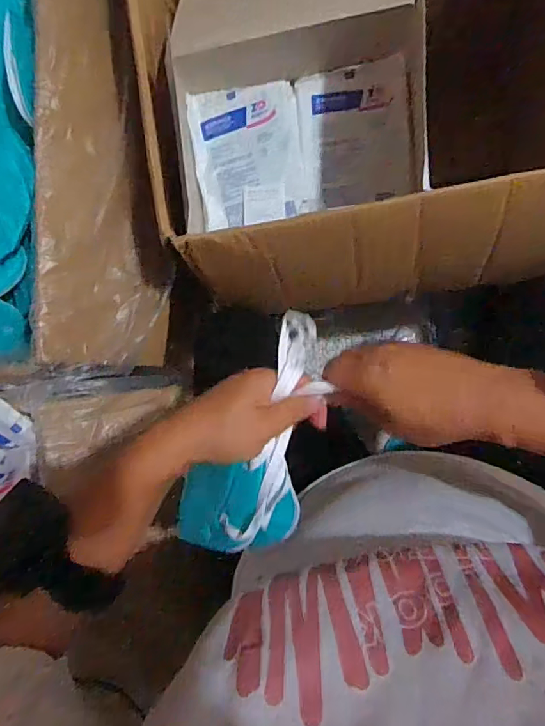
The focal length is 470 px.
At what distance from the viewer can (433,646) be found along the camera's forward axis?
236mm

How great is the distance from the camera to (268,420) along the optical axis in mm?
334

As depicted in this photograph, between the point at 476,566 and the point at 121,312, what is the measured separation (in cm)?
47.7

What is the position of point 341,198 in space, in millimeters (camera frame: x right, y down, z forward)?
(85, -203, 584)

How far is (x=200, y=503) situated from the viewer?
374 millimetres

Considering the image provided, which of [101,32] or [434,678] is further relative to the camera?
[101,32]

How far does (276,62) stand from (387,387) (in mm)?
467

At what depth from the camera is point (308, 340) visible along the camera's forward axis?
43.3 cm

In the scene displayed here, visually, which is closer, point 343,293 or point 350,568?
point 350,568

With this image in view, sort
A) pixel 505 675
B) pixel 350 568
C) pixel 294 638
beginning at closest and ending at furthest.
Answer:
pixel 505 675 → pixel 294 638 → pixel 350 568

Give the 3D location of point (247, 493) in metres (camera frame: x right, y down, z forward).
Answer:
(-0.018, 0.094, 0.343)

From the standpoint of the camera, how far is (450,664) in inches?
8.92

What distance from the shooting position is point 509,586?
249mm

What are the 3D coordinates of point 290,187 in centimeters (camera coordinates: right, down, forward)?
(2.2, -21.6, 58.4)

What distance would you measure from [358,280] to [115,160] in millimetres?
337

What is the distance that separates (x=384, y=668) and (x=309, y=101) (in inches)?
22.84

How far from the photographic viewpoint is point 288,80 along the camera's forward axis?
575mm

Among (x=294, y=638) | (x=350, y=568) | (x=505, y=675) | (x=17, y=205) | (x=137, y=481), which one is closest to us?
(x=505, y=675)

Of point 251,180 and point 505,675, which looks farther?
point 251,180

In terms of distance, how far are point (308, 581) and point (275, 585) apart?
0.02 meters

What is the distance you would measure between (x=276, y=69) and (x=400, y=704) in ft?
2.06

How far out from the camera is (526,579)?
252mm

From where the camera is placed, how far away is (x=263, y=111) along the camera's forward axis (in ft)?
1.89
